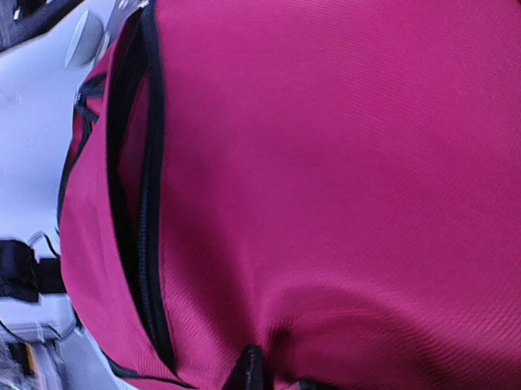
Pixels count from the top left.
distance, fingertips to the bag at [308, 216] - 49 mm
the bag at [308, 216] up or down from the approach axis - up
